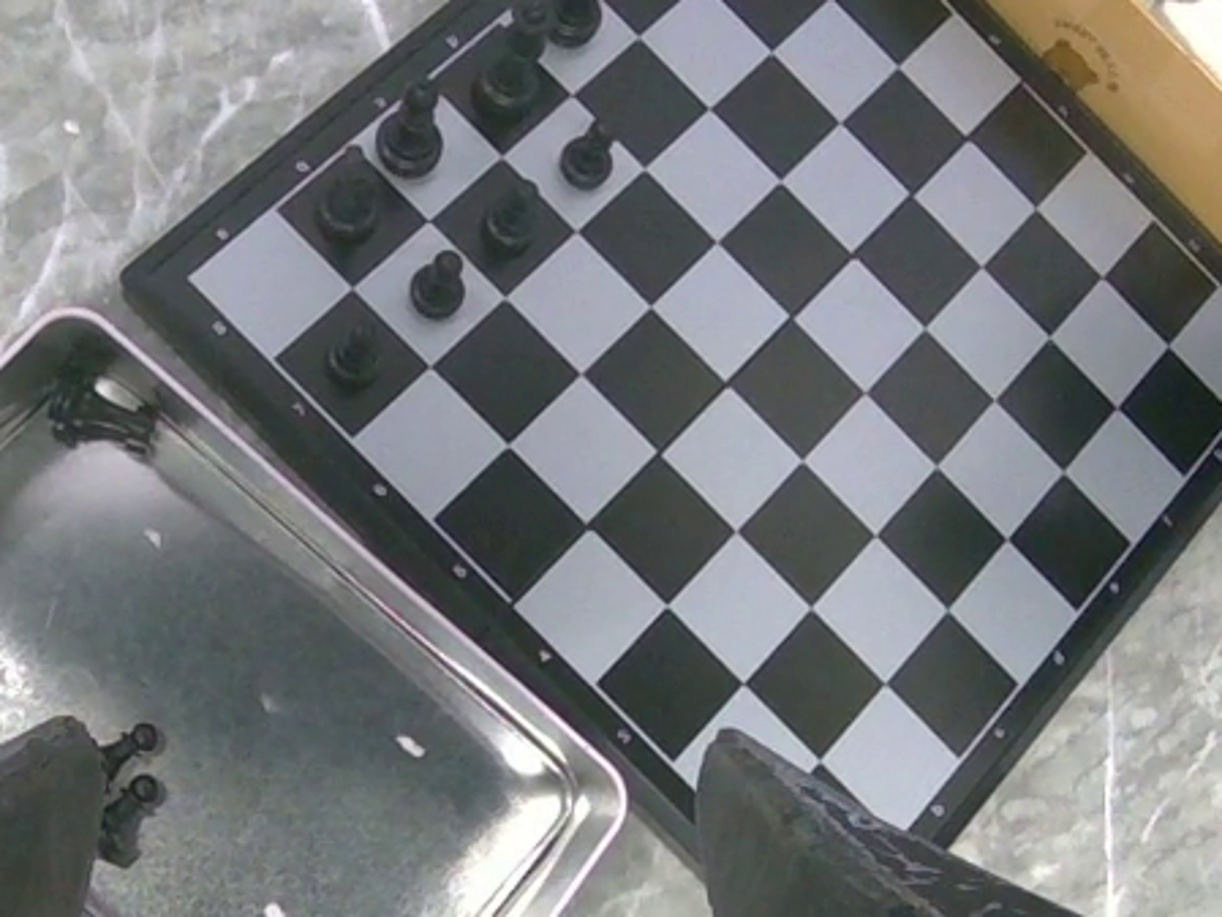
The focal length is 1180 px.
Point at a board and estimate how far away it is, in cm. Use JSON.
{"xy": [804, 447], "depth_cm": 35.4}
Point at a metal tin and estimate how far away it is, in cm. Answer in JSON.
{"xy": [385, 823], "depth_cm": 32.9}
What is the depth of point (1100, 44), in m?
0.38
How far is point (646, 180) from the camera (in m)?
0.36
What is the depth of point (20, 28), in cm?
34.8
